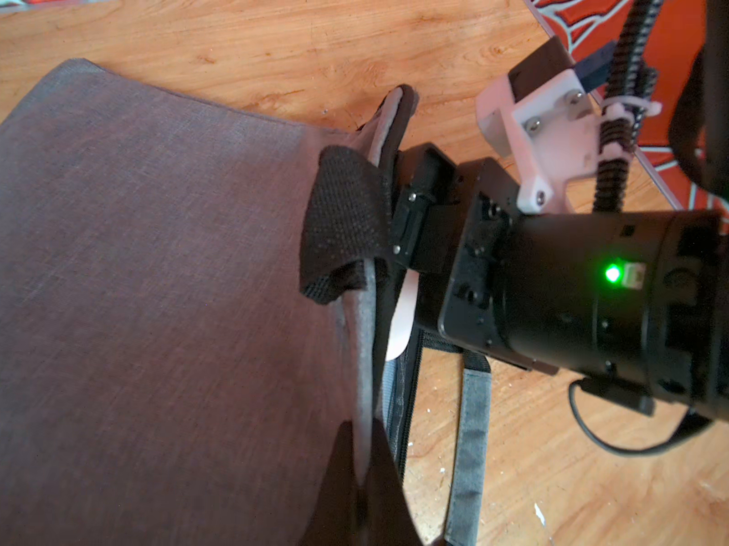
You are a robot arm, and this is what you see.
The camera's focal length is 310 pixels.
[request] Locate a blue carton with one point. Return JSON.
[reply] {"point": null}
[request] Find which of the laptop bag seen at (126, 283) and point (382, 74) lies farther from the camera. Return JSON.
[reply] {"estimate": "point (382, 74)"}
